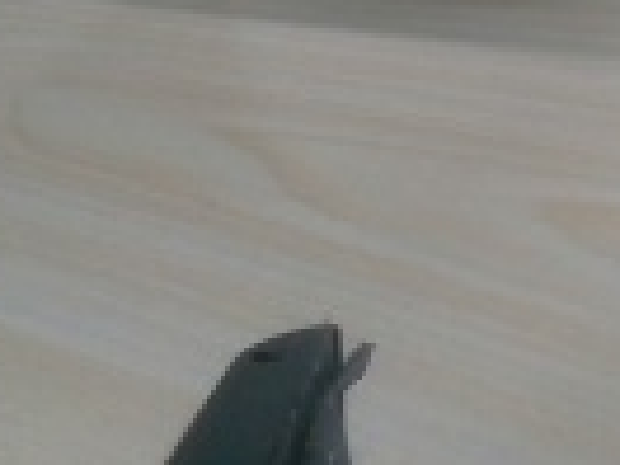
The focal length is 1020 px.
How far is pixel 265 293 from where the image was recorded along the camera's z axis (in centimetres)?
19.8

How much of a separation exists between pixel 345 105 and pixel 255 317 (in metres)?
0.070

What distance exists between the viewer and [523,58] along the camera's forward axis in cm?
24.0

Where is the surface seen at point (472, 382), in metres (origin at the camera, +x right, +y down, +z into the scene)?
(0.027, 0.025, 0.166)

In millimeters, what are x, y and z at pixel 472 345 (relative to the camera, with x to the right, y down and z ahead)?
(28, 19, 173)

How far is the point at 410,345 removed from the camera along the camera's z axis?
6.96 inches

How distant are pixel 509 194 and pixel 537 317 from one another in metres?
0.036

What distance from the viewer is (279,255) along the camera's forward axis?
0.677 ft

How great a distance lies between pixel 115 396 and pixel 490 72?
11.4 centimetres

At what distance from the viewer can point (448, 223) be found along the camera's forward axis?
0.656 feet

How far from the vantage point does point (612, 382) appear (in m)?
0.157

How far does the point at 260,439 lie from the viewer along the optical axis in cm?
7.9

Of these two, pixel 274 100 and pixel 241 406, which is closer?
pixel 241 406

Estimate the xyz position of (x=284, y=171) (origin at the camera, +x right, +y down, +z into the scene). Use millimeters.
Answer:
(-5, -13, 230)

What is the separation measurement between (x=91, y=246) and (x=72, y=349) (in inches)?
1.25

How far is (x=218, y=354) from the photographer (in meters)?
0.188

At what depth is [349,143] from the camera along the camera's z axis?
231 millimetres

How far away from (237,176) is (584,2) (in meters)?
0.098

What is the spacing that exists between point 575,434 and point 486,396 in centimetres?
1.7
